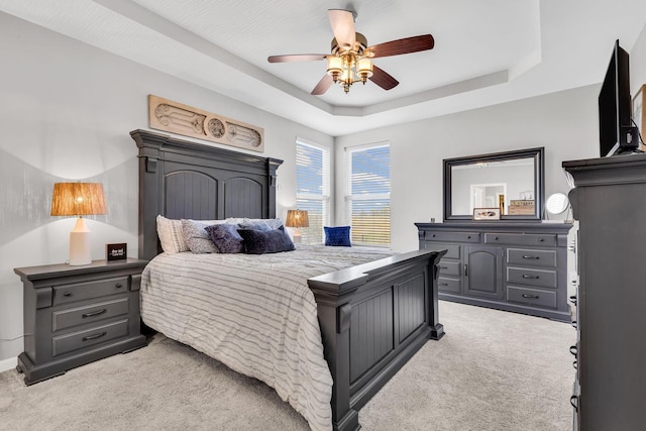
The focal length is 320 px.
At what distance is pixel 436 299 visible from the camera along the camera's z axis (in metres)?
2.85

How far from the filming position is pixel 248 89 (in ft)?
12.2

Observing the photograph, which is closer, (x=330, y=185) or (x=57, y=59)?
(x=57, y=59)

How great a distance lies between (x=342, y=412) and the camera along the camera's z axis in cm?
159

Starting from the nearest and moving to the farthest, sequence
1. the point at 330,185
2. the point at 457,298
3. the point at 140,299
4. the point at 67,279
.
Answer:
the point at 67,279
the point at 140,299
the point at 457,298
the point at 330,185

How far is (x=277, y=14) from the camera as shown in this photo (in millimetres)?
2604

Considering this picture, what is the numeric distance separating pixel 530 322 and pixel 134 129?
4.43 m

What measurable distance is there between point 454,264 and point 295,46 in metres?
3.19

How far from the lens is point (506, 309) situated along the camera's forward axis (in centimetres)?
367

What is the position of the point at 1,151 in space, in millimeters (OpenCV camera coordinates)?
(-2336, -462, 2291)

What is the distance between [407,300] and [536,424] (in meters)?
1.01

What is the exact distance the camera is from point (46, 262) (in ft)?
8.19

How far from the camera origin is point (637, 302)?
1.05 m

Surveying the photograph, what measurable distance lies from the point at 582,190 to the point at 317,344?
1.27 m

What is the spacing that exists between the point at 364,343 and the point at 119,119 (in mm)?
2902

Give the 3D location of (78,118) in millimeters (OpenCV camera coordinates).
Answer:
(-2068, -819, 2664)

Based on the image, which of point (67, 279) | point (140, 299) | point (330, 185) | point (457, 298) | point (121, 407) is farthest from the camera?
point (330, 185)

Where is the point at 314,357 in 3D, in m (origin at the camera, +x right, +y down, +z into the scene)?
(-0.04, 0.68, 1.51)

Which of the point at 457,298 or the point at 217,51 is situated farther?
the point at 457,298

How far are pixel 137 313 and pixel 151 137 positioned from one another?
1.59 meters

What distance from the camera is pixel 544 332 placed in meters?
3.00

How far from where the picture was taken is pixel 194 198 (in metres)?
3.43
